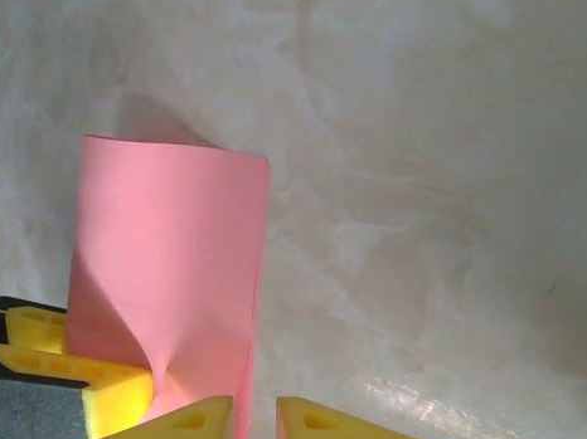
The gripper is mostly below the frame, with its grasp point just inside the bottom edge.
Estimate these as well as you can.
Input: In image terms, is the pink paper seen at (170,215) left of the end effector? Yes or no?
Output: yes
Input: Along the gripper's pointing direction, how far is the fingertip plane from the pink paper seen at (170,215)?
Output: 0.108 m in the pointing direction.
